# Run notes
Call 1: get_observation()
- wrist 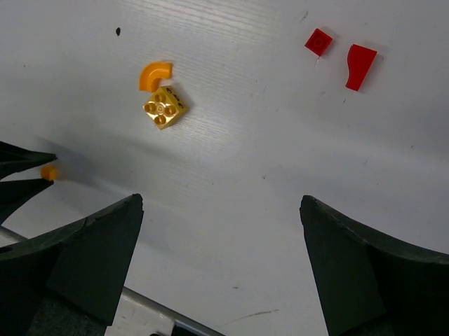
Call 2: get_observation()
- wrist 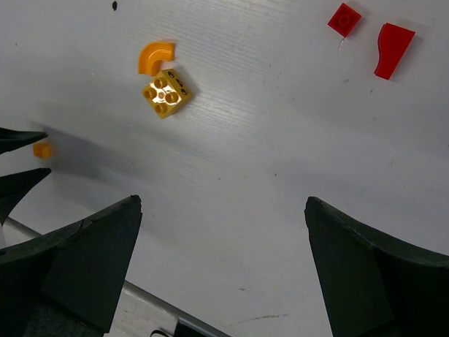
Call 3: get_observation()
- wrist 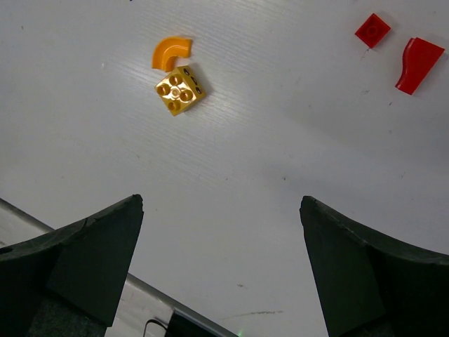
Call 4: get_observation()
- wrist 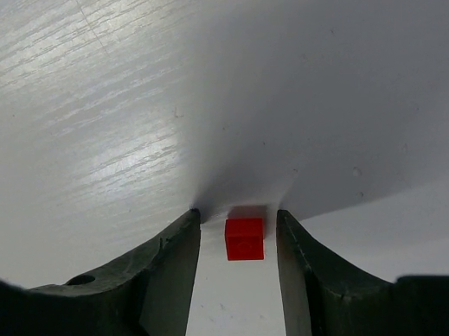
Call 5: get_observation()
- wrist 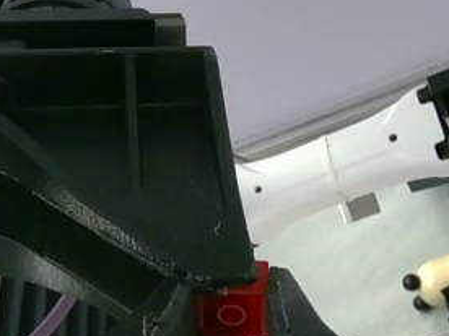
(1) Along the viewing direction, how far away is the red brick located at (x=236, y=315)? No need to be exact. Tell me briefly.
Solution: About 139 mm.
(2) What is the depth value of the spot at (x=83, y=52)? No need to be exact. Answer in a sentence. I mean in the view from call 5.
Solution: It's 177 mm away.
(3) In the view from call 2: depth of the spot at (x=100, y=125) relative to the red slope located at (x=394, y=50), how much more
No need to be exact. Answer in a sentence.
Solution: My estimate is 137 mm.
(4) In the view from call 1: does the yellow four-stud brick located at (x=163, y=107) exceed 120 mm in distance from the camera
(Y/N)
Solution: Y
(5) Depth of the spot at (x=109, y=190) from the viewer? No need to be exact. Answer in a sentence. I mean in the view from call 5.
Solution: It's 160 mm away.
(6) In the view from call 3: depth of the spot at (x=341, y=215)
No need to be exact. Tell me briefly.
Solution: Close to 108 mm.
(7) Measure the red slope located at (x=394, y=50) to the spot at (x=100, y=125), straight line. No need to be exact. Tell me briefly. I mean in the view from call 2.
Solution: approx 289 mm
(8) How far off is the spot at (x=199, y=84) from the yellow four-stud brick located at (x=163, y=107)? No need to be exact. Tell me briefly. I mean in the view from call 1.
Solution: Close to 43 mm.
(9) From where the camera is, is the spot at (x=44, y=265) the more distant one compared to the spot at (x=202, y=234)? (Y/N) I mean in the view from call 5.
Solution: Y
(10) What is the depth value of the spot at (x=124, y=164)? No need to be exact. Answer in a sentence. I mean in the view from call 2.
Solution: I'd say 332 mm.
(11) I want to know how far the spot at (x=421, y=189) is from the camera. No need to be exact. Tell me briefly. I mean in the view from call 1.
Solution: Approximately 244 mm.
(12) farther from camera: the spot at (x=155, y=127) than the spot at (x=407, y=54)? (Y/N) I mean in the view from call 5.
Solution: N
